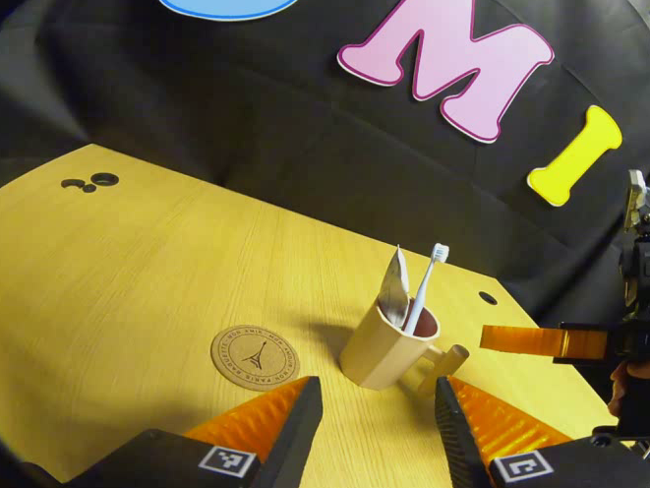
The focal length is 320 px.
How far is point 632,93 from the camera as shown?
406 millimetres

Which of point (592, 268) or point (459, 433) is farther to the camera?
point (592, 268)

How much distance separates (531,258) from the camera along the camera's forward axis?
2.416 ft

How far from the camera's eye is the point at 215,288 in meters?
0.360

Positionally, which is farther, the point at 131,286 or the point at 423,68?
the point at 423,68

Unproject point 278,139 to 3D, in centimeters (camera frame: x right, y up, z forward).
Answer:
(-8.9, 21.1, 53.7)

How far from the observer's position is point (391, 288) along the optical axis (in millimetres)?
290

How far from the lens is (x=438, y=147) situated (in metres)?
0.543

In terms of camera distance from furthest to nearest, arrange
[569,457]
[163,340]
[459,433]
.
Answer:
[163,340]
[459,433]
[569,457]

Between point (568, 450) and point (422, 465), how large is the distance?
0.797ft

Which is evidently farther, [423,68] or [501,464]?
[423,68]

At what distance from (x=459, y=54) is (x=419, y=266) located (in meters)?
0.501

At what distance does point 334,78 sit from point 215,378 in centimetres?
50.1

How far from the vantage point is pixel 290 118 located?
0.508 meters

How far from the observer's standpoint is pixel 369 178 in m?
0.594

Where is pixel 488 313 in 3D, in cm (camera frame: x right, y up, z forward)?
(34.7, -17.3, 59.8)

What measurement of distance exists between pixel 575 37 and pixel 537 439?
773 mm

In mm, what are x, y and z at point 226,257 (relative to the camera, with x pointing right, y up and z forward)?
(-139, -20, 427)

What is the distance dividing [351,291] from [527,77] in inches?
22.45

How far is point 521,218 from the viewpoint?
65.2 cm

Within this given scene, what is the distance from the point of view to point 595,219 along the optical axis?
641 millimetres

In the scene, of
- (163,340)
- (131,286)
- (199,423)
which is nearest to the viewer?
(199,423)

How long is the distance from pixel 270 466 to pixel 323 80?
54.1cm
